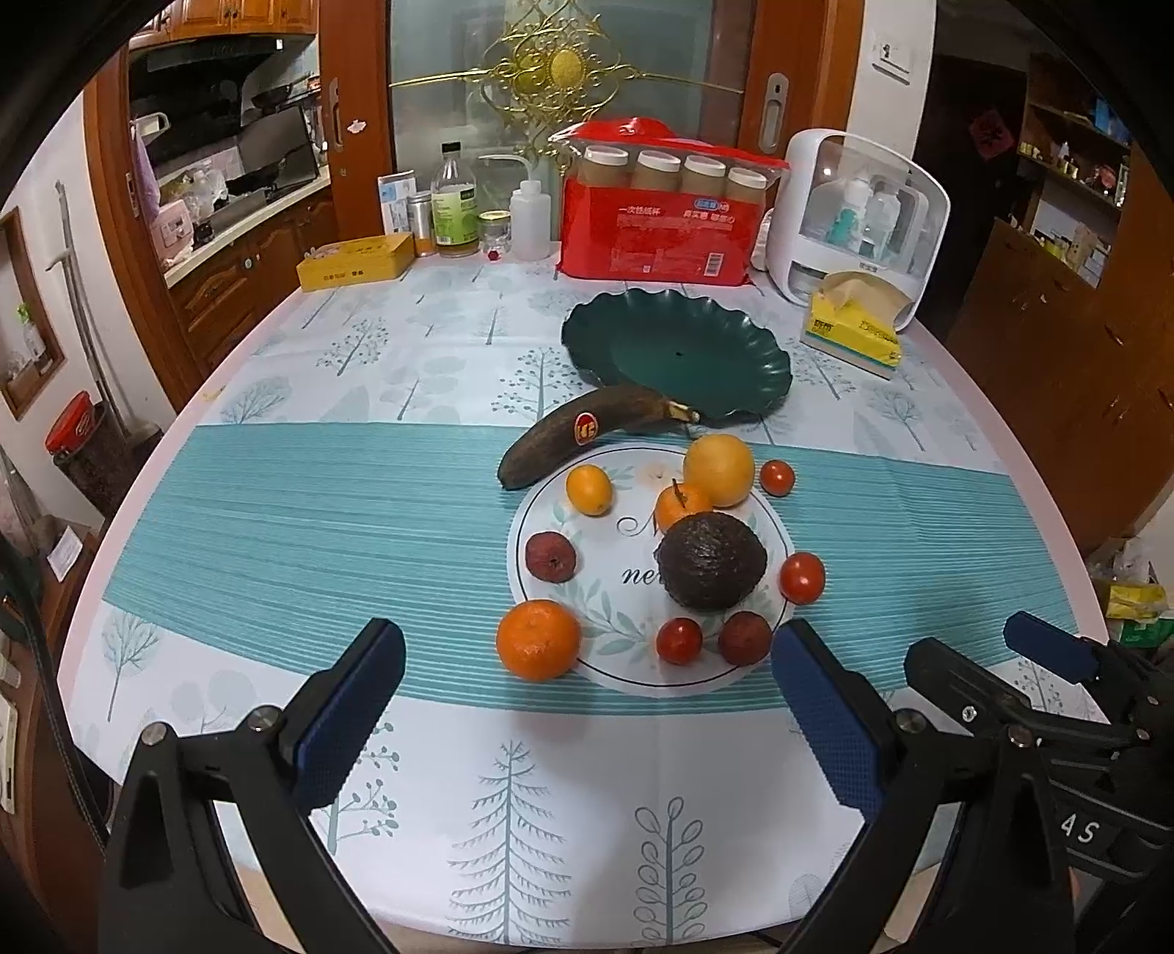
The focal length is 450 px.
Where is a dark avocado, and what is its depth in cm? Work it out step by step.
Position in the image: (711, 562)
Edge pixels: (671, 598), (745, 524)
Size in pixels = sqrt((745 - 671)^2 + (598 - 524)^2) = 105 px
Real size ≈ 6.1 cm
Depth = focal length * real size / size in pixels = 450 * 6.1 / 105 = 26.1 cm
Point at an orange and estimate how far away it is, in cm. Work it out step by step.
Position in the image: (538, 638)
Edge pixels: (495, 641), (581, 641)
Size in pixels = 581 - 495 = 86 px
Real size ≈ 4.5 cm
Depth = focal length * real size / size in pixels = 450 * 4.5 / 86 = 23.5 cm
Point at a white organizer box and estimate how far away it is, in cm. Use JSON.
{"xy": [858, 221], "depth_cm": 51.1}
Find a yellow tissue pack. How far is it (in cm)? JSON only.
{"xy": [850, 322], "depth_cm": 46.5}
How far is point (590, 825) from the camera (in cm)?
19.0
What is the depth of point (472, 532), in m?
0.305
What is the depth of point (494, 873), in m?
0.168
